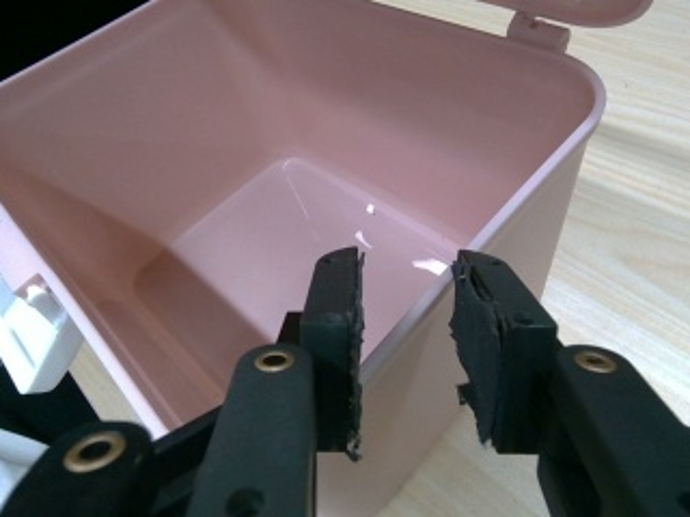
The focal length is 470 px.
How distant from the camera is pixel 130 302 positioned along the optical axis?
287mm

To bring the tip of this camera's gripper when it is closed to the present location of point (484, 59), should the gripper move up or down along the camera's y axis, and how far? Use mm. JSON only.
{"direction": "up", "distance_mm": 79}

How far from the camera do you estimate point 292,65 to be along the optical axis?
26.9 cm

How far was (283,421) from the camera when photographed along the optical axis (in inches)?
2.27

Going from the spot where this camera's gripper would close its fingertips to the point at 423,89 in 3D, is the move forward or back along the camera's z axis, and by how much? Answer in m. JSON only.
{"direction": "forward", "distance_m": 0.091}

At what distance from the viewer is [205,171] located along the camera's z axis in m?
0.302

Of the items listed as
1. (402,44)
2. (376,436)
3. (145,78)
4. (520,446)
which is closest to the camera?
(520,446)

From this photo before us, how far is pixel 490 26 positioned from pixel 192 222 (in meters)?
0.294

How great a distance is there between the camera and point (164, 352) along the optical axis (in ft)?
0.851

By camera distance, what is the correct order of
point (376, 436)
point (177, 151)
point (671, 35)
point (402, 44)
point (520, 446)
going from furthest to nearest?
point (671, 35) → point (177, 151) → point (402, 44) → point (376, 436) → point (520, 446)

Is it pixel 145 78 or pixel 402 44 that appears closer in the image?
pixel 402 44

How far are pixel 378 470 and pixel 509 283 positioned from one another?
9.9cm

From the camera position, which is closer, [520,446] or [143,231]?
[520,446]

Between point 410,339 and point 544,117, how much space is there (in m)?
0.116

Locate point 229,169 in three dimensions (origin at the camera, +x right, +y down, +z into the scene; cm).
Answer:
(-7.6, -5.9, 31.3)

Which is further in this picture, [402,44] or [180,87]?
[180,87]

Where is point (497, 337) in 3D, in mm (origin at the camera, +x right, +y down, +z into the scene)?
(23, 12, 71)

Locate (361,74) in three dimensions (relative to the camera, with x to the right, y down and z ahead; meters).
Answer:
(0.008, -0.090, 0.228)

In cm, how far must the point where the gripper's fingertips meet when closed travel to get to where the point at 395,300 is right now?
14.2

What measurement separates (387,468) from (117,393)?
6.40 inches

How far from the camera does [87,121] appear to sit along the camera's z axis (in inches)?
9.34

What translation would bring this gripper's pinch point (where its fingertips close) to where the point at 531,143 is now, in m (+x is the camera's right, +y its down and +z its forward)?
(0.058, -0.051, 0.065)

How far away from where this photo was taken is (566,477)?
0.210 ft

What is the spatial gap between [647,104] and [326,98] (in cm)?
21.7

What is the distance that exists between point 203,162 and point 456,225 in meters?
0.160

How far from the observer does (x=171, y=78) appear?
0.255 metres

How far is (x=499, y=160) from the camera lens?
198 mm
